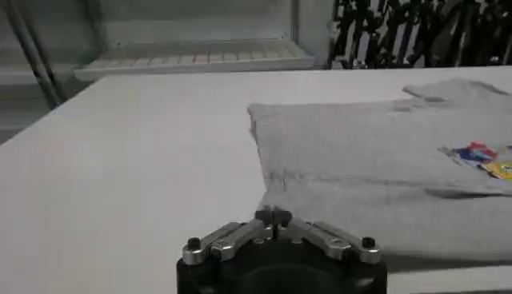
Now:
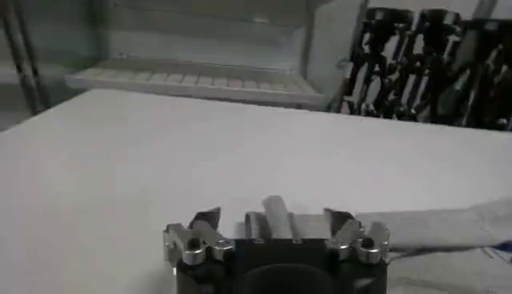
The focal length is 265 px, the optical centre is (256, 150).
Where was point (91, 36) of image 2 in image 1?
[89, 30]
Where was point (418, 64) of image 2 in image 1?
[406, 14]
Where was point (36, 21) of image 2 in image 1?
[41, 23]
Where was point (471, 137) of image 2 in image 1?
[447, 76]
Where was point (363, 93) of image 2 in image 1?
[353, 50]
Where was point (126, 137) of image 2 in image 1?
[142, 110]
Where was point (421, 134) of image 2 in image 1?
[400, 79]
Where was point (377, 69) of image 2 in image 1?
[365, 24]
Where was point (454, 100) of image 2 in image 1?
[449, 46]
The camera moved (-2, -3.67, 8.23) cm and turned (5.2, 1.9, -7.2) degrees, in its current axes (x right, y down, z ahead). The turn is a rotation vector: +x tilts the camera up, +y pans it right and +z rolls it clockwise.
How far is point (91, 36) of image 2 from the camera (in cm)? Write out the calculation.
Same point in image 1: (89, 30)
Lens distortion: small
Corrected for the turn = (89, 30) rotated by (-5.2, -1.9, 7.2) degrees = (98, 36)
Parallax in x = 98 − 91 = 7 px, too small to triangulate
Depth by eye ≈ 108.5 cm
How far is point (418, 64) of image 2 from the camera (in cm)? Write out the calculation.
Same point in image 1: (406, 14)
Lens distortion: small
Corrected for the turn = (406, 14) rotated by (-5.2, -1.9, 7.2) degrees = (403, 63)
Parallax in x = 403 − 418 = -15 px
Pixels from centre = 403 − 256 = 147 px
Depth = (focal length × move right − pixels from centre × move ahead) / parallax = (265 × (-2) − 147 × 8.23) / (-15) = (-530 − 1209.81) / (-15) = -1739.81 / (-15) = 116.0 cm
